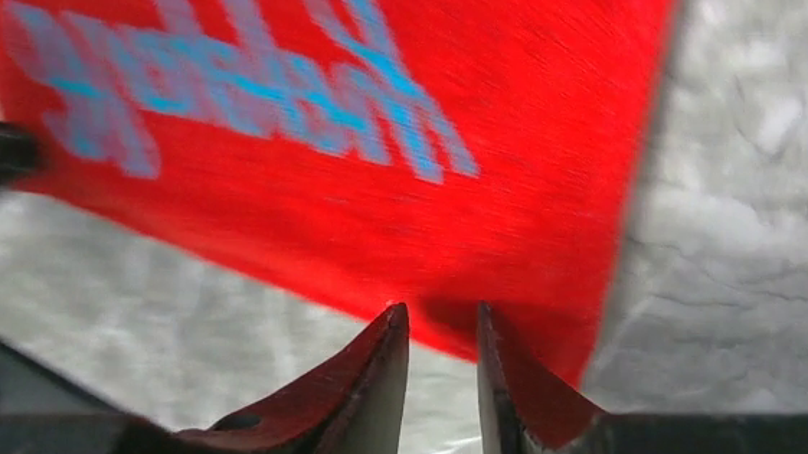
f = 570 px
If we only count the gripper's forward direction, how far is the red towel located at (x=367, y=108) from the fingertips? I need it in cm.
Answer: Roughly 4.4 cm ahead of the tips.
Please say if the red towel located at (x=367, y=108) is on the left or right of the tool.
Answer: Left, as far as I can tell.
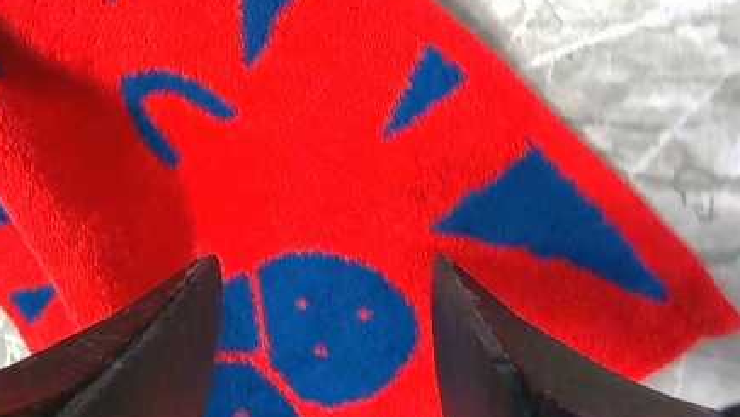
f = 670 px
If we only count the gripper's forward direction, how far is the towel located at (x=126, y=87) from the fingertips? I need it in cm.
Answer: Roughly 6.0 cm ahead of the tips.
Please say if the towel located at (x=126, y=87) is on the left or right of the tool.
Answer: Left, as far as I can tell.
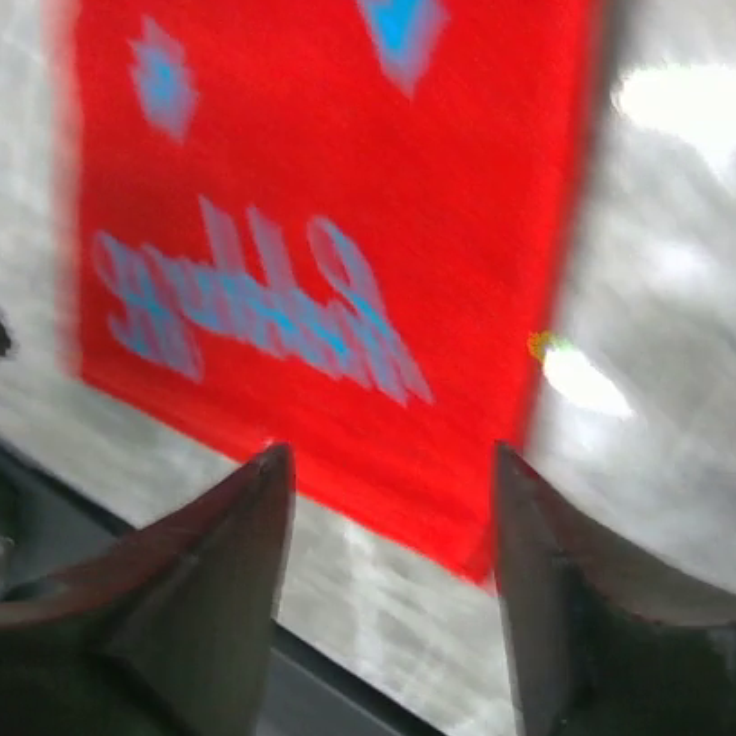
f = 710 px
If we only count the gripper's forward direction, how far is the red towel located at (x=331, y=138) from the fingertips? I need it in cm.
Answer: Roughly 13.2 cm ahead of the tips.
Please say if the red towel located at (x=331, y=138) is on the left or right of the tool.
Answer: Left, as far as I can tell.
